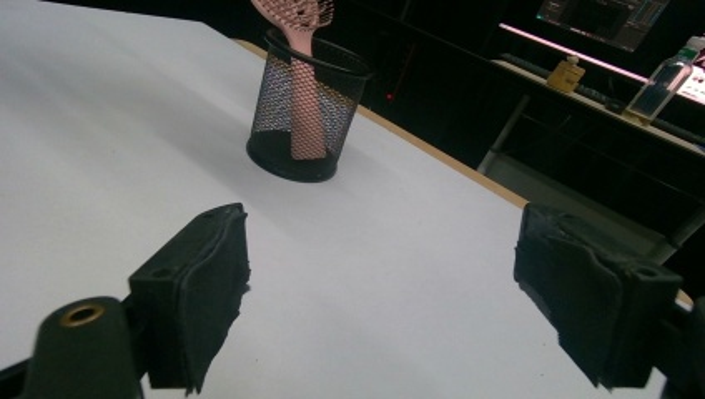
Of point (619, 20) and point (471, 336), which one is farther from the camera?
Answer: Point (619, 20)
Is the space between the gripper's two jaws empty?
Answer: Yes, it's empty.
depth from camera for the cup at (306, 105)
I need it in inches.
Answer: Roughly 10.6 inches
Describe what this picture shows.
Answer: Two dark gripper jaws reach over a white tabletop where a black mesh holder has a pink hairbrush standing in it, with bottles on a shelf in the dark background.
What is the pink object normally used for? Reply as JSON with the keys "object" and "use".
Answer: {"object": "hairbrush", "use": "brushing and detangling hair"}
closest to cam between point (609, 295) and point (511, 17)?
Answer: Point (609, 295)
